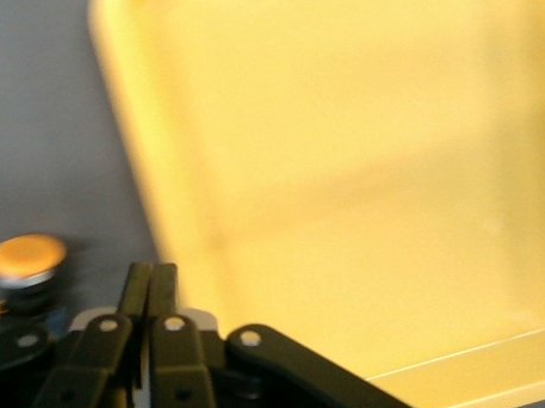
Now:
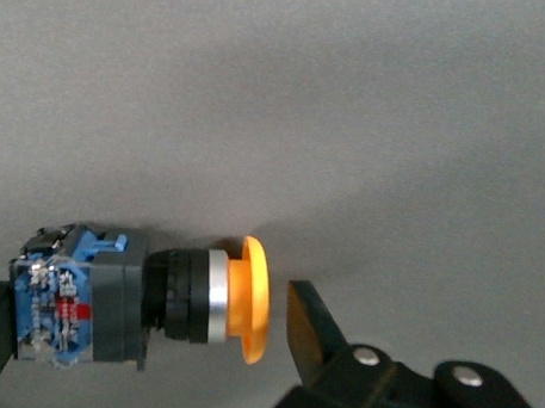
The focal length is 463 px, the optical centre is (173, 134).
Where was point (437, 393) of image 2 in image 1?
on the gripper
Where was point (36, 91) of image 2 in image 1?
out of view
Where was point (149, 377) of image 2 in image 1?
out of view
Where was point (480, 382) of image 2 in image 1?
on the gripper
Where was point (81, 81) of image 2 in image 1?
out of view
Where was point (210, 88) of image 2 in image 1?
out of view
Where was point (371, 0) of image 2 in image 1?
out of view
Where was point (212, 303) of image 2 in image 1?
out of view
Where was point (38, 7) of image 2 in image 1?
out of view
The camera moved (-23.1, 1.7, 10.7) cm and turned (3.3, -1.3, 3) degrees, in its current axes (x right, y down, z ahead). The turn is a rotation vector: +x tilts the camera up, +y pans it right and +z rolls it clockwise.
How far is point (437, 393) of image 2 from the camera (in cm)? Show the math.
Same point in image 1: it moves with the camera, so can't triangulate
Depth by eye ~ 9.7 cm
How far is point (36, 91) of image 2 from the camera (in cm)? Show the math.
Same point in image 1: out of view, so can't triangulate
Depth by eye ~ 15.4 cm
